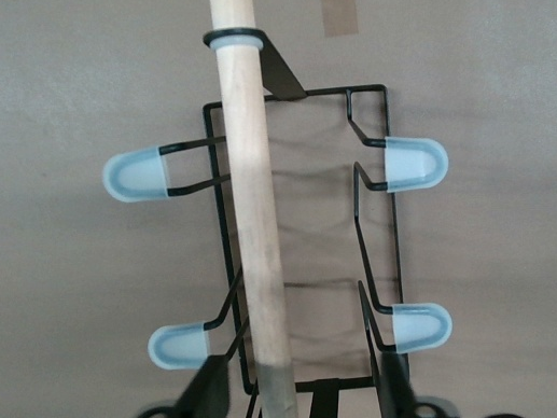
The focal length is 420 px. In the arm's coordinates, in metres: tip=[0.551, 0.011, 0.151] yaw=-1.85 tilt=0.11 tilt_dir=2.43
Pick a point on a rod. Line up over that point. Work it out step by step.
Rod: at (258, 200)
Going straight down, the gripper lands at: (304, 373)
Offset right in the picture ≈ -0.012 m
Offset up in the picture ≈ 0.070 m
Picture right, in the arm's axes = (cos(yaw), sin(yaw)) = (cos(-1.85), sin(-1.85)) = (-0.276, -0.961)
Picture up, in the arm's axes = (-sin(yaw), cos(yaw)) = (0.961, -0.276)
Move = offset right × picture right + offset up × picture up = -0.012 × (-0.276, -0.961) + 0.070 × (0.961, -0.276) = (0.071, -0.008) m
New position = tip + move = (0.551, 0.011) + (0.071, -0.008) = (0.622, 0.003) m
Distance to move = √(0.071² + (-0.008)²) = 0.071 m
Lined up to begin with (within 0.02 m)? 0.071 ≥ 0.02, so no
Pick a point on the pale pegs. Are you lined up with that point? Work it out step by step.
Pale pegs: at (414, 163)
Going straight down, the gripper lands at: (304, 373)
Offset right in the picture ≈ 0.044 m
Offset up in the picture ≈ 0.080 m
Picture right, in the arm's axes = (cos(yaw), sin(yaw)) = (cos(-1.85), sin(-1.85)) = (-0.276, -0.961)
Picture up, in the arm's axes = (-sin(yaw), cos(yaw)) = (0.961, -0.276)
Move = offset right × picture right + offset up × picture up = 0.044 × (-0.276, -0.961) + 0.080 × (0.961, -0.276) = (0.065, -0.064) m
New position = tip + move = (0.551, 0.011) + (0.065, -0.064) = (0.616, -0.053) m
Distance to move = √(0.065² + (-0.064)²) = 0.091 m
Lined up (within 0.02 m)? 0.091 ≥ 0.02, so no
